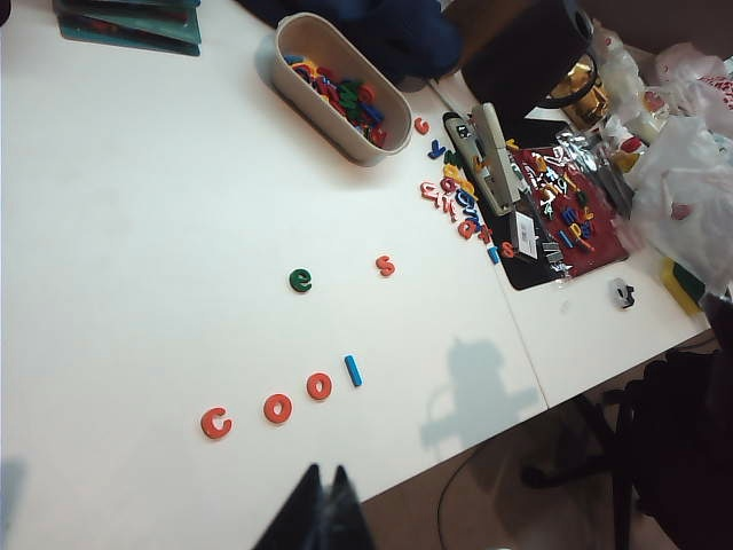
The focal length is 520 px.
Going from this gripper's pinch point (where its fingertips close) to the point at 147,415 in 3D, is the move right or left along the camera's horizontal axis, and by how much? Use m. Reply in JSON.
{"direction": "left", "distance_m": 0.167}

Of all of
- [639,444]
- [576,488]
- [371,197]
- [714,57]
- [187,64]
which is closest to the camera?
[187,64]

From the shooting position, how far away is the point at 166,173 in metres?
0.484

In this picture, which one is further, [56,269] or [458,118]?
[458,118]

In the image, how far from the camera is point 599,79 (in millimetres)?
1049

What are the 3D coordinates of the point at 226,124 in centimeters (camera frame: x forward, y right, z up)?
(54.3, -15.6, 15.9)

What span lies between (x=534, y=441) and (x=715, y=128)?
1.105 metres

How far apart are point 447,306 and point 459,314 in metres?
0.021

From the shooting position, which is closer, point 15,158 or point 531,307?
point 15,158

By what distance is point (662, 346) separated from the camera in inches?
35.96

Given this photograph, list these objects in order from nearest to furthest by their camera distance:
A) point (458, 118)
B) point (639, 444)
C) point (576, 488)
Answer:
point (458, 118) → point (639, 444) → point (576, 488)

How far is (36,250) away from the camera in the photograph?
39.8 cm

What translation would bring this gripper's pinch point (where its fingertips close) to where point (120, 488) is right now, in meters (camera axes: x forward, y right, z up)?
(0.280, -0.174, -0.114)

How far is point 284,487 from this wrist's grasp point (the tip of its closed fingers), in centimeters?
38.0

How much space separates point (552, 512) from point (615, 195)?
3.926 feet

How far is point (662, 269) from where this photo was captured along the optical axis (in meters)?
1.022

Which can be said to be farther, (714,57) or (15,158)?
(714,57)

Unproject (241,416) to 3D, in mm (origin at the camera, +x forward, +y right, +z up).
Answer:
(442, -115, -119)

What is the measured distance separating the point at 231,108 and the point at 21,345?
309 mm

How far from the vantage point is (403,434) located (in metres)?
0.530

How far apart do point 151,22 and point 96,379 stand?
0.352 meters

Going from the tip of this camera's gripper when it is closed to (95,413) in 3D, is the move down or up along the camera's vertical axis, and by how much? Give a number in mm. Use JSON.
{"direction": "down", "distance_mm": 62}

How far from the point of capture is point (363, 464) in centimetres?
49.1

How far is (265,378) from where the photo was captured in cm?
46.6

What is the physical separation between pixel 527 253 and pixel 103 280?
21.51 inches

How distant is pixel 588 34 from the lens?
2.586 ft

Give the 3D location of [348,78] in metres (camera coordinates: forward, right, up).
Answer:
(0.653, -0.034, 0.248)
